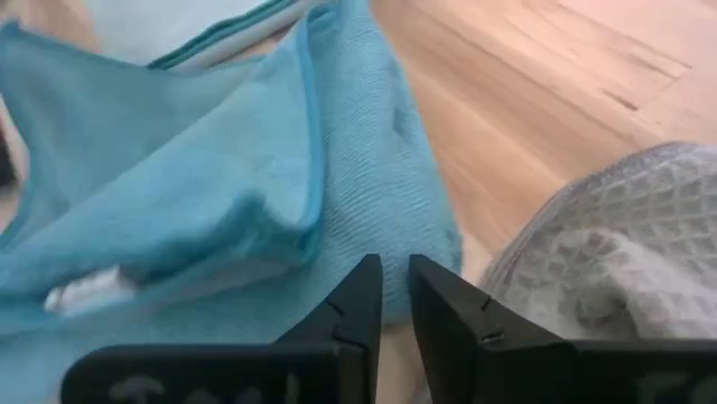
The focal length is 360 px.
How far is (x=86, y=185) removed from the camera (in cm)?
15.3

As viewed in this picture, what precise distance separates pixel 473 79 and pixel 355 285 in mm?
134

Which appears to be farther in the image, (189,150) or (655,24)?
(655,24)

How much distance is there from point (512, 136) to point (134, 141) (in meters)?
0.169

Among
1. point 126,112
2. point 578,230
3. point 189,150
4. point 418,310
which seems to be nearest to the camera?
point 418,310

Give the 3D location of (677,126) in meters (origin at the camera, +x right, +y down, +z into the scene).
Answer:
(0.129, -0.032, 0.147)

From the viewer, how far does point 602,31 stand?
18.0 centimetres

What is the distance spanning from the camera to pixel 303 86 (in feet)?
0.509

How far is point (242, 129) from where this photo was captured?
5.89 inches

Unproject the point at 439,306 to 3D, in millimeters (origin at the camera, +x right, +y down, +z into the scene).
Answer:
(17, 22, 76)

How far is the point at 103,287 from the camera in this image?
0.114 metres

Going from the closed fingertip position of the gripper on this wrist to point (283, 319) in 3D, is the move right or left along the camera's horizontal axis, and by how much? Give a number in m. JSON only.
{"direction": "left", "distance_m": 0.035}

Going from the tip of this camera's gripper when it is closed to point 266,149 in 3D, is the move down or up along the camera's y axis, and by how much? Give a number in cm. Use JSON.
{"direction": "up", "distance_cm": 4.0}

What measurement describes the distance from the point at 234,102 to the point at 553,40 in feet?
0.518

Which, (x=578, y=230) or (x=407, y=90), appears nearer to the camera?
(x=578, y=230)

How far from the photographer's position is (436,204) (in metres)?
0.124

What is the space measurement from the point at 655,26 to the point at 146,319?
0.842ft

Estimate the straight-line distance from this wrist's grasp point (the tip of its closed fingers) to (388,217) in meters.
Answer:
0.017

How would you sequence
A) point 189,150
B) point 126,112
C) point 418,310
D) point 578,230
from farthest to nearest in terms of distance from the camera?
point 126,112 > point 189,150 > point 578,230 > point 418,310

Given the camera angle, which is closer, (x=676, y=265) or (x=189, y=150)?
(x=676, y=265)

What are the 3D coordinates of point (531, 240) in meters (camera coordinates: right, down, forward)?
(0.057, 0.012, 0.121)

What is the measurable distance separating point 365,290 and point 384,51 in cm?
11.5

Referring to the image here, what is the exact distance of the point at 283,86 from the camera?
6.18 inches

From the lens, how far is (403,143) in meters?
0.136

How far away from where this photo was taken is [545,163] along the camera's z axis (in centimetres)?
14.6

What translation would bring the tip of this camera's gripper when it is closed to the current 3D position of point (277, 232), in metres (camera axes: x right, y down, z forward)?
(-0.038, -0.009, 0.010)

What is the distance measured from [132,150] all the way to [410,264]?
138mm
